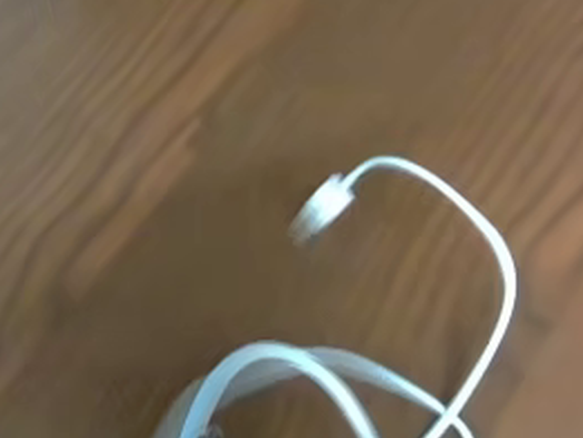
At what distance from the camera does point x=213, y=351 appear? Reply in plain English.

In camera coordinates, point x=213, y=351 has a depth of 306 mm.

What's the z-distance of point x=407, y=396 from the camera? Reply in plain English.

Measured from the camera, point x=407, y=396 is 286 mm away.

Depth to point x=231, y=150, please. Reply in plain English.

The camera sees point x=231, y=150 at a depth of 372 mm.

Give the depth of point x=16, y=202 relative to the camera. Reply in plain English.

Point x=16, y=202 lies at roughly 373 mm from the camera.

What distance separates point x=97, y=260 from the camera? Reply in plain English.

The distance from the camera to point x=97, y=260 is 343 mm.

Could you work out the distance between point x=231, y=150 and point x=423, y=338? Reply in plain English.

Taking depth into account, point x=231, y=150 and point x=423, y=338 are 137 mm apart.

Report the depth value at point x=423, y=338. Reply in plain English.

From the viewpoint of this photo, point x=423, y=338 is 300 mm away.

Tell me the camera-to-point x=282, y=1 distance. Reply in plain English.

Looking through the camera, point x=282, y=1 is about 435 mm away.

